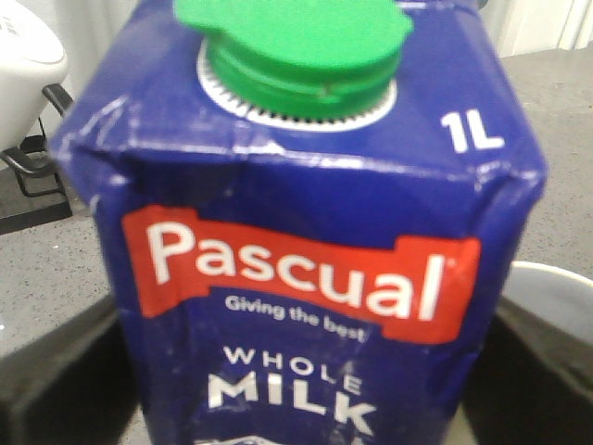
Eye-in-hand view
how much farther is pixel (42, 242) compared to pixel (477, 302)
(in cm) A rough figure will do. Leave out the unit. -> 27
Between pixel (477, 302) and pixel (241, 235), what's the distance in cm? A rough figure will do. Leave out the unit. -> 3
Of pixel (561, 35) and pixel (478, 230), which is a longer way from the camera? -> pixel (561, 35)
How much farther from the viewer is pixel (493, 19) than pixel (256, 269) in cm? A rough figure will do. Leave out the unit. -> 70
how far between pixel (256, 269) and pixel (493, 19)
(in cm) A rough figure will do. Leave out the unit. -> 83
